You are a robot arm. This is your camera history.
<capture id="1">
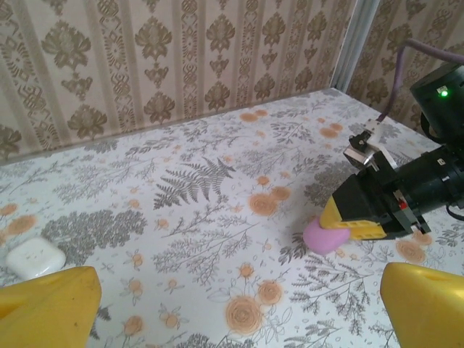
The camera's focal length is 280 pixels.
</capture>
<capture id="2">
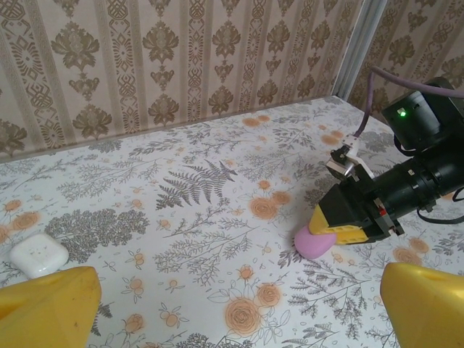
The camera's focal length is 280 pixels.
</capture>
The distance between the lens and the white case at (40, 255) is 12.5 inches.
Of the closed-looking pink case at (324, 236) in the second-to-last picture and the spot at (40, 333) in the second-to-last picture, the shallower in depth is the spot at (40, 333) in the second-to-last picture.
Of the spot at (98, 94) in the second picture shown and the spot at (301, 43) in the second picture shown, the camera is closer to the spot at (98, 94) in the second picture shown.
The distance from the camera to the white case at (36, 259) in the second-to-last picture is 12.4 inches.
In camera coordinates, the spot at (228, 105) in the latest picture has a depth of 27.3 inches.
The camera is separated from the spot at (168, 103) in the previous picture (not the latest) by 23.6 inches.
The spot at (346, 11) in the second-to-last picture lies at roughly 28.8 inches from the camera.
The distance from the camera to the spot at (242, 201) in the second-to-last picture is 17.4 inches.
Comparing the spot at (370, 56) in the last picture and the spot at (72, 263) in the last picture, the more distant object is the spot at (370, 56) in the last picture.
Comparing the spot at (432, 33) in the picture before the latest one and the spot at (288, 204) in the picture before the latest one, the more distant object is the spot at (432, 33) in the picture before the latest one.
